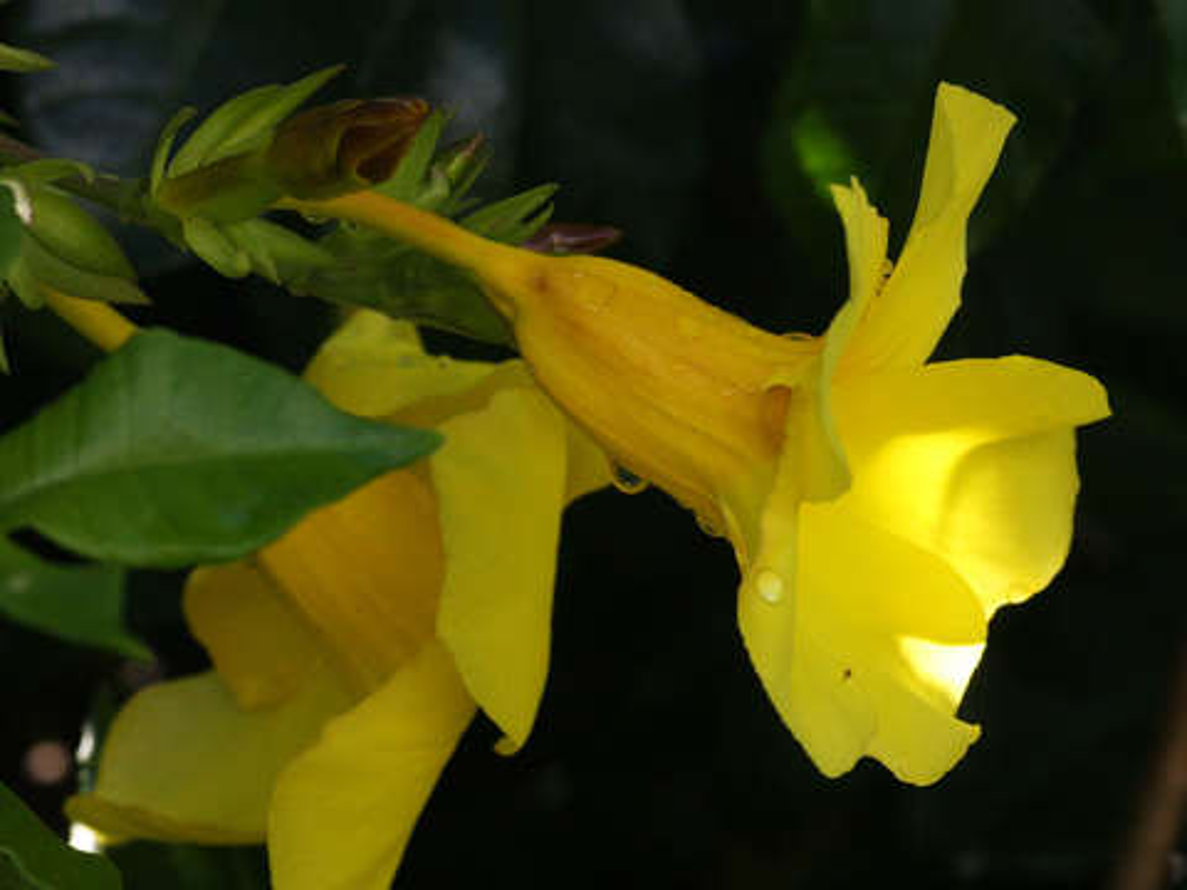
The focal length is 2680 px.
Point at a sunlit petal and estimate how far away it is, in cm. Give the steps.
Location: (500, 550)
Edges: (503, 391), (513, 747)
Apparent size = √((513 - 503)² + (747 - 391)²) = 356 px
True size ≈ 3.2 cm
Depth = focal length × true size / apparent size = 2680 × 3.2 / 356 = 24.1 cm
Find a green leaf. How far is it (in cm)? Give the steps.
Location: (246, 122)
Edges: (169, 169), (340, 65)
Apparent size = √((340 - 169)² + (169 - 65)²) = 200 px
True size ≈ 1.8 cm
Depth = focal length × true size / apparent size = 2680 × 1.8 / 200 = 24.1 cm
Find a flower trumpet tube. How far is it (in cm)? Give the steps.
Location: (827, 448)
Edges: (352, 196), (990, 611)
Apparent size = √((990 - 352)² + (611 - 196)²) = 761 px
True size ≈ 6.9 cm
Depth = focal length × true size / apparent size = 2680 × 6.9 / 761 = 24.3 cm
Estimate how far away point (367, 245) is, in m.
0.247
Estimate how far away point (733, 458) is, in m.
0.240
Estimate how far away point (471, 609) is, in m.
0.237
